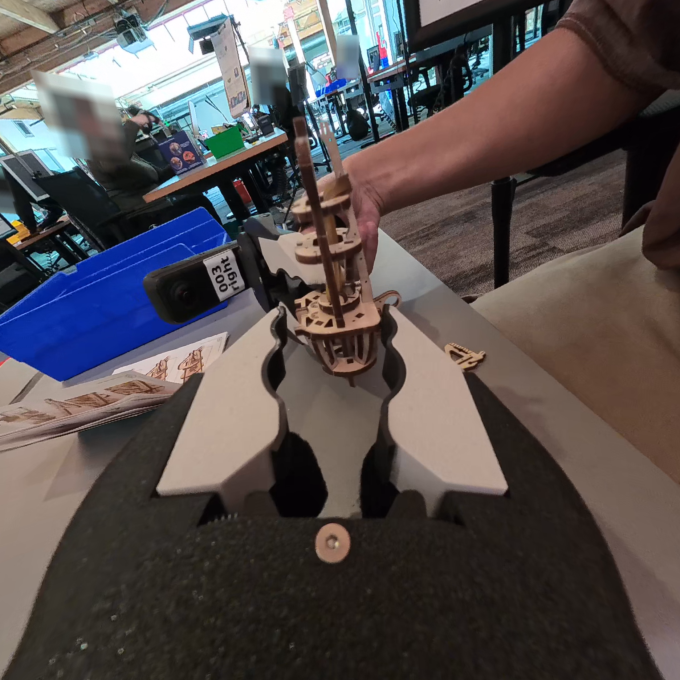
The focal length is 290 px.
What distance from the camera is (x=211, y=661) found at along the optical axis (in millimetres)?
38

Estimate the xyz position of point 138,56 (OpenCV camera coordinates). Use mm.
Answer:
(-3439, -4849, 4950)

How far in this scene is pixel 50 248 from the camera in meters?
3.847

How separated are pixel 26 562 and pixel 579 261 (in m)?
0.525

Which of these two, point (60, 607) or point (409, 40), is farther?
point (409, 40)

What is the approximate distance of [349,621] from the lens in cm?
4.2

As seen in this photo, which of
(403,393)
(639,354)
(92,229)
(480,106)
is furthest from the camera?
(92,229)

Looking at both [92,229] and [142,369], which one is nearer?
[142,369]

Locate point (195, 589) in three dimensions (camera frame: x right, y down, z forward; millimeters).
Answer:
(-22, 38, 44)

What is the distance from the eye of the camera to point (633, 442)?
0.551 feet

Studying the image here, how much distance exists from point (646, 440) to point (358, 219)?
0.797ft

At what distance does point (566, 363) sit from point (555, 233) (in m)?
1.503

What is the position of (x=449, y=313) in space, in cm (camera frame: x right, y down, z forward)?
(9.5, -2.4, 25.7)

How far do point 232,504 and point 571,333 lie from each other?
0.266 metres

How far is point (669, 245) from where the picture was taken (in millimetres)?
222

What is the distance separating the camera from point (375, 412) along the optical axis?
0.207 m

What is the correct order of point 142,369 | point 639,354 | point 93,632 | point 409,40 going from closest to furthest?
point 93,632
point 639,354
point 142,369
point 409,40

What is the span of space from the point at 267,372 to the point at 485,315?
0.252 meters

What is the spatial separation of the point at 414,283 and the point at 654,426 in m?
0.204

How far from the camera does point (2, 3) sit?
3968 millimetres

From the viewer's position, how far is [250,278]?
0.267 metres

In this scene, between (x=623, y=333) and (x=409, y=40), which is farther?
(x=409, y=40)

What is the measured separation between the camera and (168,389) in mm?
254
